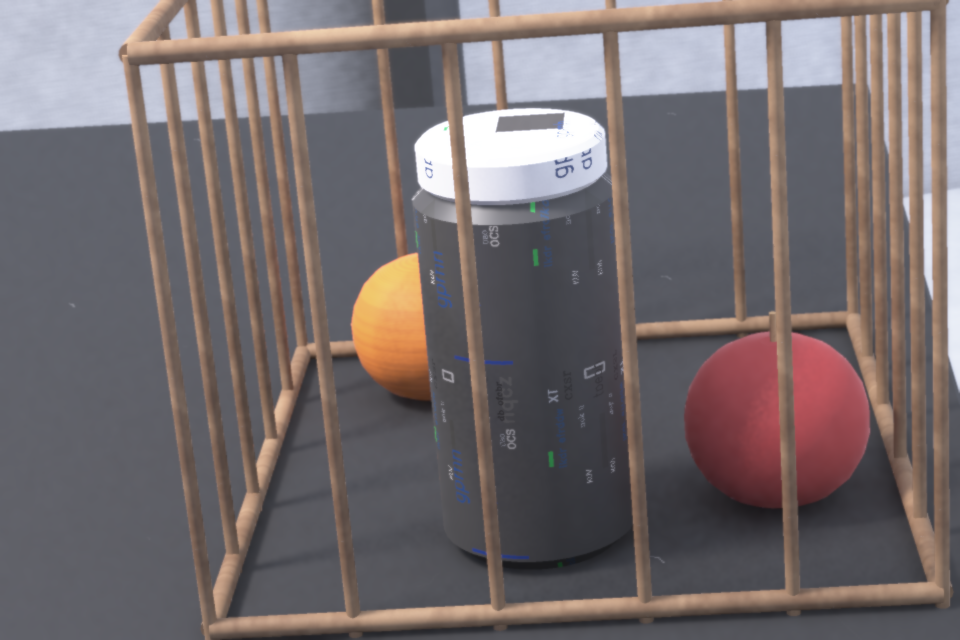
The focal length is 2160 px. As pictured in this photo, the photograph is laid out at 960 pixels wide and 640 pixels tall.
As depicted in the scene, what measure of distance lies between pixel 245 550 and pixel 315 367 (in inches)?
7.10

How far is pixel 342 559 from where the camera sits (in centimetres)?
67.7

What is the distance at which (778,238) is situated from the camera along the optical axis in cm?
63.3

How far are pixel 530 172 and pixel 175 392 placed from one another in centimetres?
12.8

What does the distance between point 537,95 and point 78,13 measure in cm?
80.5

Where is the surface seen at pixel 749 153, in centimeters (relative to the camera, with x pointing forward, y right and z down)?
(115.0, 14.3, -8.9)

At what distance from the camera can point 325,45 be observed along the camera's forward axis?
61.7 centimetres

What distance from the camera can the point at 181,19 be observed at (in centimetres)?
355.9

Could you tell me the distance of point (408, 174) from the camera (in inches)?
45.88

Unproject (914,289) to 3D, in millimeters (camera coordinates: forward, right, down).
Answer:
(687, 138, -10)

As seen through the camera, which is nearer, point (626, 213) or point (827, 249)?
point (626, 213)

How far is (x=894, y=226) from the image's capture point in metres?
0.730

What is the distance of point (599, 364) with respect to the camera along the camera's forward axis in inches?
27.47

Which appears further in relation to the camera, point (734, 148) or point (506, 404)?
point (734, 148)

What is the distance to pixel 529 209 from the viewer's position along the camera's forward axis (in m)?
0.673

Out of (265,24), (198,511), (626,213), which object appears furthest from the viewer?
(265,24)

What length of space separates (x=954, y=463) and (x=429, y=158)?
0.229 m

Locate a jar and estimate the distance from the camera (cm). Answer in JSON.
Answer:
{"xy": [528, 336], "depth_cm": 68.4}
